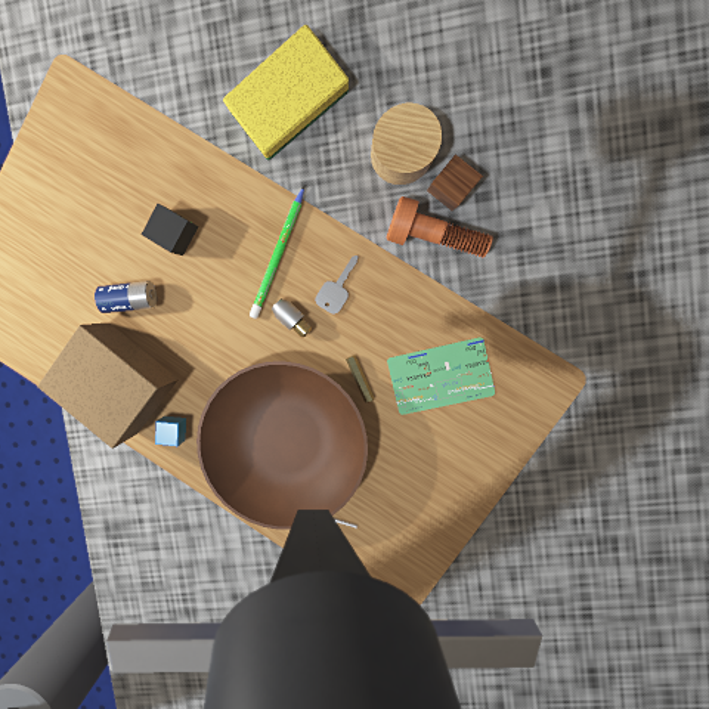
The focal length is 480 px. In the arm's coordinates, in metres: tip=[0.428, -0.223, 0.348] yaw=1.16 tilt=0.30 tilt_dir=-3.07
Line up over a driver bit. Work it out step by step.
Driver bit: pixel (359, 378)
Going straight down, the gripper lands at: (336, 391)
Gap right in the image ≈ 0.021 m
Gap up in the image ≈ 0.009 m
Image right, in the arm's axes = (cos(yaw), sin(yaw)) = (cos(1.16), sin(1.16)) = (0.399, 0.917)
Image up, in the arm's axes = (-sin(yaw), cos(yaw)) = (-0.917, 0.399)
Move = gap right × image right + gap up × image up = 0.021 × (0.399, 0.917) + 0.009 × (-0.917, 0.399) = (0.000, 0.023) m
New position = tip + move = (0.428, -0.223) + (0.000, 0.023) = (0.428, -0.200) m
Distance to move = √(0.000² + 0.023²) = 0.023 m
Lined up before moving (within 0.02 m)? 0.023 ≥ 0.02, so no
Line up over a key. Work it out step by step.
Key: pixel (336, 290)
Going straight down, the gripper lands at: (336, 391)
Gap right in the image ≈ -0.001 m
Gap up in the image ≈ 0.089 m
Image right, in the arm's axes = (cos(yaw), sin(yaw)) = (cos(1.16), sin(1.16)) = (0.399, 0.917)
Image up, in the arm's axes = (-sin(yaw), cos(yaw)) = (-0.917, 0.399)
Move = gap right × image right + gap up × image up = -0.001 × (0.399, 0.917) + 0.089 × (-0.917, 0.399) = (-0.082, 0.035) m
New position = tip + move = (0.428, -0.223) + (-0.082, 0.035) = (0.346, -0.188) m
Distance to move = √((-0.082)² + 0.035²) = 0.089 m
Lined up before moving (within 0.02 m)? 0.089 ≥ 0.02, so no
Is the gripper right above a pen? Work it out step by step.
Pen: pixel (276, 254)
Going straight down, the gripper lands at: (336, 391)
Gap right in the image ≈ -0.054 m
Gap up in the image ≈ 0.122 m
Image right, in the arm's axes = (cos(yaw), sin(yaw)) = (cos(1.16), sin(1.16)) = (0.399, 0.917)
Image up, in the arm's axes = (-sin(yaw), cos(yaw)) = (-0.917, 0.399)
Move = gap right × image right + gap up × image up = -0.054 × (0.399, 0.917) + 0.122 × (-0.917, 0.399) = (-0.133, -0.001) m
New position = tip + move = (0.428, -0.223) + (-0.133, -0.001) = (0.295, -0.224) m
Distance to move = √((-0.133)² + (-0.001)²) = 0.133 m
Lined up (within 0.02 m)? 0.133 ≥ 0.02, so no
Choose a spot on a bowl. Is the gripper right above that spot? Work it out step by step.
Bowl: pixel (281, 443)
Going straight down, the gripper lands at: (336, 391)
Gap right in the image ≈ -0.053 m
Gap up in the image ≈ -0.055 m
Image right, in the arm's axes = (cos(yaw), sin(yaw)) = (cos(1.16), sin(1.16)) = (0.399, 0.917)
Image up, in the arm's axes = (-sin(yaw), cos(yaw)) = (-0.917, 0.399)
Move = gap right × image right + gap up × image up = -0.053 × (0.399, 0.917) + (-0.055) × (-0.917, 0.399) = (0.029, -0.071) m
New position = tip + move = (0.428, -0.223) + (0.029, -0.071) = (0.457, -0.294) m
Distance to move = √(0.029² + (-0.071)²) = 0.077 m
Lined up (within 0.02 m)? 0.077 ≥ 0.02, so no
